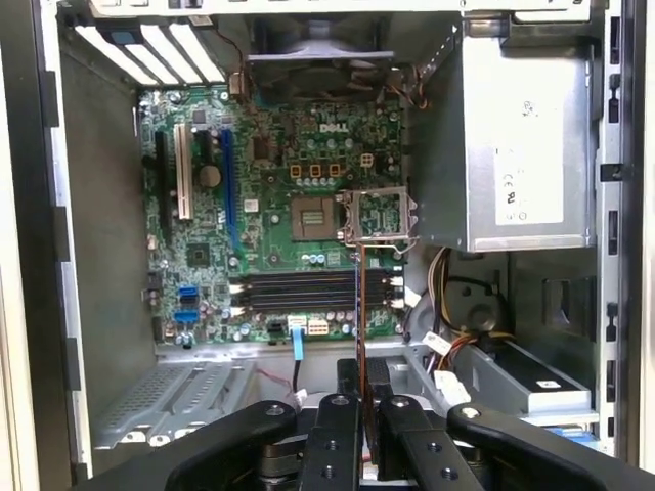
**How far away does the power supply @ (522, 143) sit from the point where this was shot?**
245 millimetres

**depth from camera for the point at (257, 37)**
241 millimetres

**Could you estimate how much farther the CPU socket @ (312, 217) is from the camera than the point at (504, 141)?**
140 millimetres

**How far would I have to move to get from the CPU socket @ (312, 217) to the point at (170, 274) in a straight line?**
146 millimetres

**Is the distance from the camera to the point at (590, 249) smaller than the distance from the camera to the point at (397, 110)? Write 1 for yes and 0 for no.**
1

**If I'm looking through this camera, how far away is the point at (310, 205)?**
382 millimetres

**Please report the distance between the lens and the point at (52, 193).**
226 millimetres

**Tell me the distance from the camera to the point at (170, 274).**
385 millimetres

